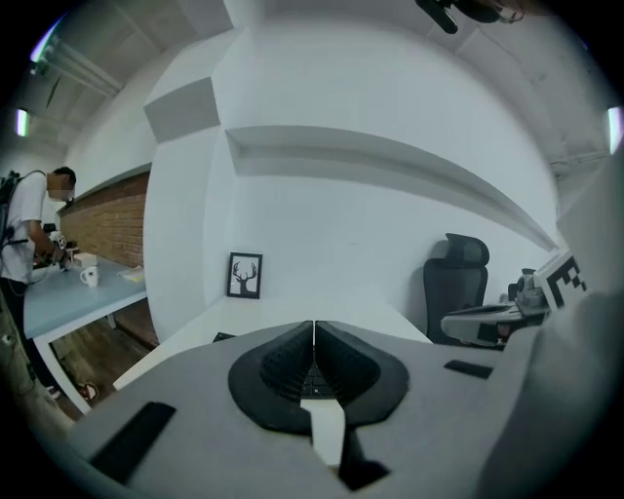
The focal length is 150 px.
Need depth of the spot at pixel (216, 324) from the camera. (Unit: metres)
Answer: 0.390 m
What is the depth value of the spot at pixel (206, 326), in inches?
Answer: 14.4 in
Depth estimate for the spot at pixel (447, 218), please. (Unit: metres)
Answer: 0.655 m
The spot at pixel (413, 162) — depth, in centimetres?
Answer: 58.1 cm
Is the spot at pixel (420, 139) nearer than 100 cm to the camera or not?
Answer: Yes
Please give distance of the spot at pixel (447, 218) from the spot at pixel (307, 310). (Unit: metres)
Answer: 0.892 m
